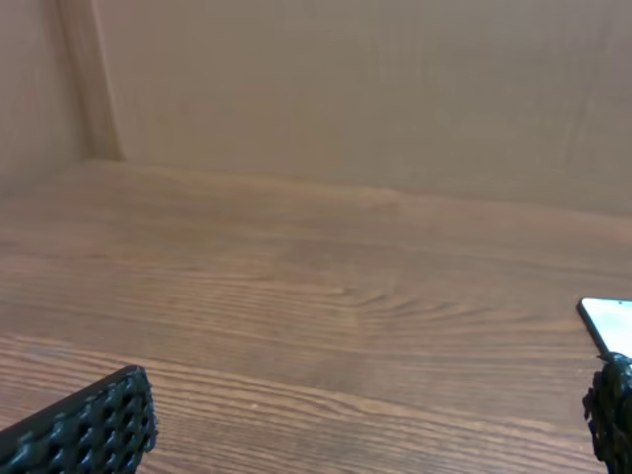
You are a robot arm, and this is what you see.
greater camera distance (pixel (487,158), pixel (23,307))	pixel (487,158)
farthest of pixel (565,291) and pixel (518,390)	pixel (565,291)
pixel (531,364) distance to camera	31.4 cm
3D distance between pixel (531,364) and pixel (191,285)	30.6 cm
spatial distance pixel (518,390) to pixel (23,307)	41.5 cm
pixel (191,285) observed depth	41.8 cm
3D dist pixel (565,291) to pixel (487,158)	23.3 cm
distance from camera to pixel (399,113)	56.3 cm
